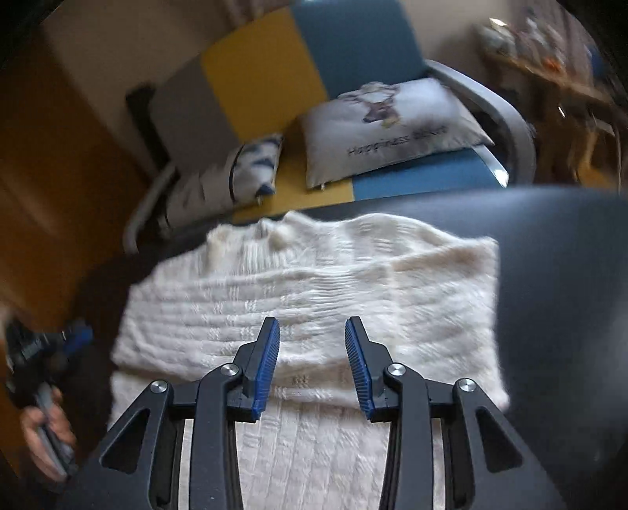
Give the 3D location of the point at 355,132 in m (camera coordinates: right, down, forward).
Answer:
(0.124, -0.346, 0.567)

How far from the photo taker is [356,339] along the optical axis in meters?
0.096

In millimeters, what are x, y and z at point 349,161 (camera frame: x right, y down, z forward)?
(106, -266, 591)

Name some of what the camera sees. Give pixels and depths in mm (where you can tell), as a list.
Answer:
- patterned pillow (251, 169): 683 mm
- cluttered side table (550, 59)
- wooden cabinet (47, 157)
- sofa (255, 79): 661 mm
- deer pillow (393, 122): 526 mm
- cream knit sweater (314, 275): 229 mm

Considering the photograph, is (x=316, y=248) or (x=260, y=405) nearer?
(x=260, y=405)

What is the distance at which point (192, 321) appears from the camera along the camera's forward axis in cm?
25.6

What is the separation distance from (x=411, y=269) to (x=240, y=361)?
0.159 metres

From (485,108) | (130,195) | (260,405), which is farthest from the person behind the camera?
(130,195)

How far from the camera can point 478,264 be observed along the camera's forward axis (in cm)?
16.2

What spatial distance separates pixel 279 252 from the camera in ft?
0.871

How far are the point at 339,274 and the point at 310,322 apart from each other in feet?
0.168

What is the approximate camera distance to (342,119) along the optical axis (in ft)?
1.928

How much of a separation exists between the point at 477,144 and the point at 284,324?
0.664 metres

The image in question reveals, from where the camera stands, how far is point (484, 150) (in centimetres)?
49.6

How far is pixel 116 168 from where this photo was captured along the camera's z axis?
43.99 inches

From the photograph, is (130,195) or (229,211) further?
(130,195)

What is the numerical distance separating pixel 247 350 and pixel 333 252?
0.533 ft

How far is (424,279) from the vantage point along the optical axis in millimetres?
182
